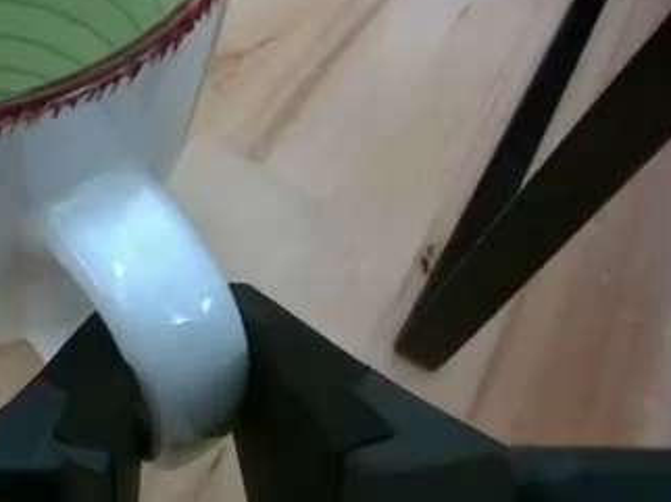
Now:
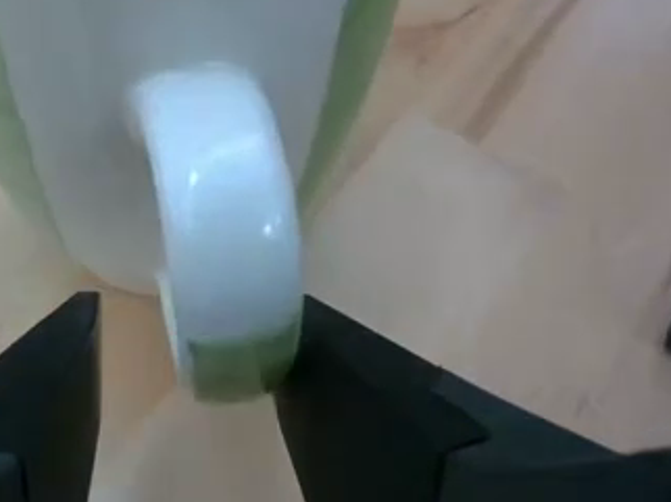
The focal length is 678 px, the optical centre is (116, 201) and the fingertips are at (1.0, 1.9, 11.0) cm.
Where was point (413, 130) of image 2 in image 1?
[206, 152]
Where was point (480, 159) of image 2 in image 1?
[264, 181]
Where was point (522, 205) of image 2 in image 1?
[291, 222]
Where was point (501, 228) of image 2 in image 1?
[273, 243]
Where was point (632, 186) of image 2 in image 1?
[382, 207]
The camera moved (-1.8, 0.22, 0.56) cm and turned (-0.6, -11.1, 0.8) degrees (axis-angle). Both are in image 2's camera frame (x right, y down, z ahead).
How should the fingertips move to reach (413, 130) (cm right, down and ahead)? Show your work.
In image 1: (206, 152)
Lens distortion: small
Without the rotation = (206, 152) rotated by (0.6, 11.1, -0.8) degrees = (344, 140)
Parallax in x = 344 - 413 = -69 px
Pixels from centre = 344 - 116 = 228 px
Depth = (focal length · move right - pixels from centre · move ahead) / parallax = (678 · (-1.8) - 228 · 0.56) / (-69) = (-1220.4 - 127.68) / (-69) = -1348.08 / (-69) = 19.5 cm
Right of the camera = (x - centre x) · depth / focal length = (413 - 116) · 19.5 / 678 = 8.5 cm
Down from the camera = (y - centre y) · depth / focal length = (130 - 201) · 19.5 / 678 = -2.0 cm
Offset = (right, down, depth) - fingertips = (8.5, -2.0, 19.5) - (1.0, 1.9, 11.0) = (7.5, -3.9, 8.5) cm
Between the fingers? no
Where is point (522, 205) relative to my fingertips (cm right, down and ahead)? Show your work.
In image 1: (291, 222)
Lens distortion: small
Without the rotation = (291, 222) rotated by (0.6, 11.1, -0.8) degrees = (441, 213)
Parallax in x = 441 - 522 = -81 px
Pixels from centre = 441 - 116 = 325 px
Depth = (focal length · move right - pixels from centre · move ahead) / parallax = (678 · (-1.8) - 325 · 0.56) / (-81) = (-1220.4 - 182) / (-81) = -1402.4 / (-81) = 17.3 cm
Right of the camera = (x - centre x) · depth / focal length = (522 - 116) · 17.3 / 678 = 10.4 cm
Down from the camera = (y - centre y) · depth / focal length = (205 - 201) · 17.3 / 678 = 0.1 cm
Offset = (right, down, depth) - fingertips = (10.4, 0.1, 17.3) - (1.0, 1.9, 11.0) = (9.4, -1.8, 6.3) cm
Between the fingers? no
